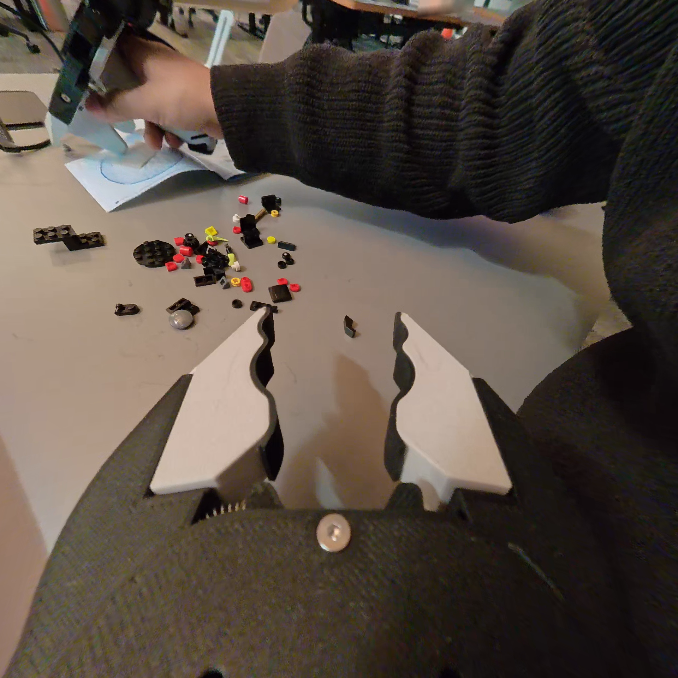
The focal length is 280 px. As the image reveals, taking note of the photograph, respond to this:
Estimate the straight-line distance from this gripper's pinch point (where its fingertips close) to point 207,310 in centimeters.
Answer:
12.7

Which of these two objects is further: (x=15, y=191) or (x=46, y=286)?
(x=15, y=191)

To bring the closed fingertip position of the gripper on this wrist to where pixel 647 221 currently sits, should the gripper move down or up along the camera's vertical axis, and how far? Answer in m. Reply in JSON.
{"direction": "up", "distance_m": 0.043}

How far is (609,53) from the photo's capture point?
15.7cm

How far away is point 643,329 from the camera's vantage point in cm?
13.4

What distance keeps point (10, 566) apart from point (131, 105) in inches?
13.55

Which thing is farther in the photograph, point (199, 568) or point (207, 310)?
point (207, 310)

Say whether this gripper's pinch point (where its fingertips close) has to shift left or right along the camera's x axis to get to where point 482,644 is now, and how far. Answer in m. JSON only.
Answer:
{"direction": "right", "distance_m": 0.020}

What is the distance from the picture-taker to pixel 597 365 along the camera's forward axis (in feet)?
0.637

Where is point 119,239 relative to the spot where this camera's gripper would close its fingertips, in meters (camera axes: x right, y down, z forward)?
(-0.194, -0.073, 0.099)

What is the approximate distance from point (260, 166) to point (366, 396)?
0.801 ft

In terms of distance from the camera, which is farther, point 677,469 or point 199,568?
point 677,469

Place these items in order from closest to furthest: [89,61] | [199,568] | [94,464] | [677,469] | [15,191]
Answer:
[199,568] → [677,469] → [94,464] → [89,61] → [15,191]

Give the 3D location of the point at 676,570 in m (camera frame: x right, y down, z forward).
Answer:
(0.129, 0.089, 0.109)

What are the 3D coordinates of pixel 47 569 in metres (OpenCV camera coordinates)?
(-0.121, 0.095, 0.118)

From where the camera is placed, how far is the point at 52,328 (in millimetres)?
194

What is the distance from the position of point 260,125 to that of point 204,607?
31.2 cm

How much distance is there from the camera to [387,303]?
26.4cm

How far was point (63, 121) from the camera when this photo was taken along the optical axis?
258 mm

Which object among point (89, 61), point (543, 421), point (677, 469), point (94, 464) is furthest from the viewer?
point (89, 61)

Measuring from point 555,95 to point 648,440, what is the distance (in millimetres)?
214

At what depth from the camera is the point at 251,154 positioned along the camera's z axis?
26.8 centimetres

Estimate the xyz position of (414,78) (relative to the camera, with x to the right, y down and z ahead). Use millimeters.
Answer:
(59, -202, 220)

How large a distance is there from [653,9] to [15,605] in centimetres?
39.9

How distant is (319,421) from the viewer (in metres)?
0.189

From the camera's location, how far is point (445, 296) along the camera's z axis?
282mm

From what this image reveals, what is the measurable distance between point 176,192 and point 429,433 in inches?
14.04
